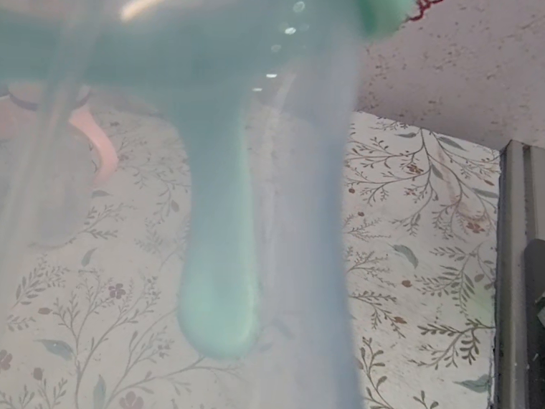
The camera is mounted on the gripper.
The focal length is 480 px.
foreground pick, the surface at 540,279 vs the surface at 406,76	The surface at 540,279.
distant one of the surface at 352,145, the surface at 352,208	The surface at 352,145.
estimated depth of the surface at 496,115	0.703 m.
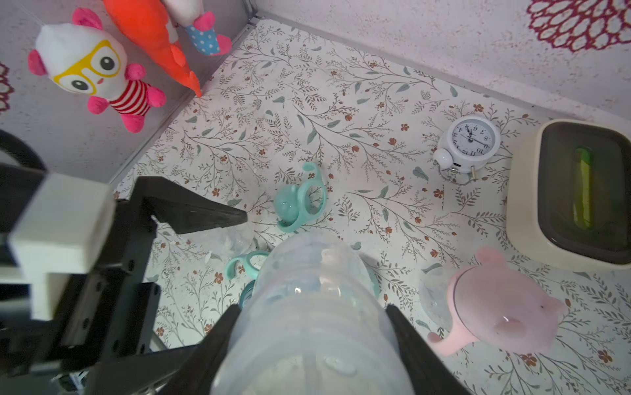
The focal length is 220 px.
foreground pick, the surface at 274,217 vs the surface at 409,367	The surface at 409,367.
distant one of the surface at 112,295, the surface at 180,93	The surface at 180,93.
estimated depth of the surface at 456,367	0.317 m.
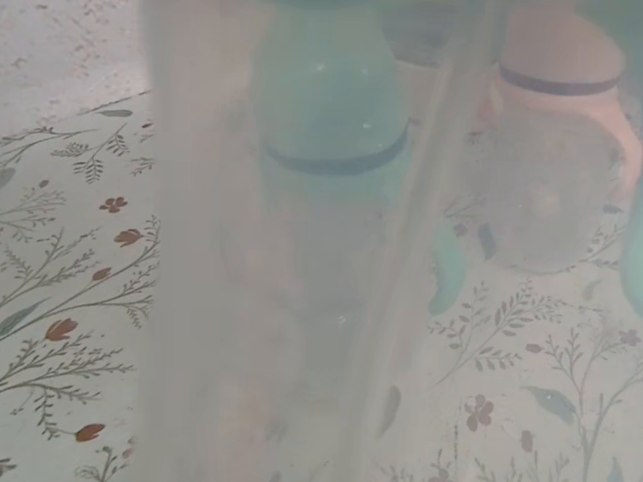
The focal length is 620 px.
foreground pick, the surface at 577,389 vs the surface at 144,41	The surface at 577,389.
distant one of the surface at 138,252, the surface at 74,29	The surface at 74,29.
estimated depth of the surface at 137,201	0.477 m.
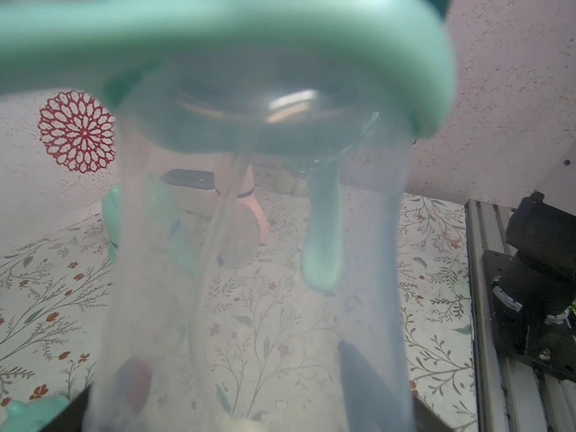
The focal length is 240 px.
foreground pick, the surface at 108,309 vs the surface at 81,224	The surface at 108,309.
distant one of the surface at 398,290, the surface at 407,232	The surface at 407,232.
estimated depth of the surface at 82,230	0.456 m.
